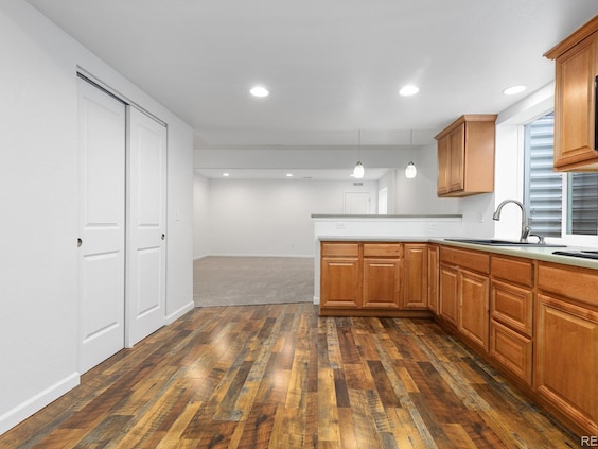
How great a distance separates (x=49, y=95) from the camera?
6.25 ft

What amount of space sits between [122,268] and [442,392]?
2.56 m

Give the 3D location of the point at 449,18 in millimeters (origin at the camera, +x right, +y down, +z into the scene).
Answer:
(856, -1170, 1772)

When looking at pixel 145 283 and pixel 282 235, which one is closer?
pixel 145 283

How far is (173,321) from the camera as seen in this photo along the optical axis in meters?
3.44

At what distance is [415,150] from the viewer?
5844mm

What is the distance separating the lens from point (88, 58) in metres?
2.23

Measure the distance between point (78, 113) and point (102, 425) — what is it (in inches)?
76.2

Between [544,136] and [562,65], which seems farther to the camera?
[544,136]

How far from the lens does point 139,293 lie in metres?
2.90

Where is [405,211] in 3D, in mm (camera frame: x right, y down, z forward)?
(2231, -264, 6536)

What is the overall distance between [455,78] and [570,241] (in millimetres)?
1600

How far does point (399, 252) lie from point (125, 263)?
105 inches

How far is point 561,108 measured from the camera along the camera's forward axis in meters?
2.00

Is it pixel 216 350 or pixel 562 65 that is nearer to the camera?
pixel 562 65

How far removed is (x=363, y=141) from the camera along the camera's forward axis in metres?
4.92

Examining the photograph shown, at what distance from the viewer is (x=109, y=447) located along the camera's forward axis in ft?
4.90

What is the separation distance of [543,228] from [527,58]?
155 cm

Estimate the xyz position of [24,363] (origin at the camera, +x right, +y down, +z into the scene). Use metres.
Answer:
(-1.45, 0.74, 1.75)

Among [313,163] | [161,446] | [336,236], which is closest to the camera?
[161,446]

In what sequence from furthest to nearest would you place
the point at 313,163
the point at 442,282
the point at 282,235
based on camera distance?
the point at 282,235 > the point at 313,163 > the point at 442,282

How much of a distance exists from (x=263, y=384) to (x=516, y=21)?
8.68 ft

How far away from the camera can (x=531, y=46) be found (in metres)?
2.02
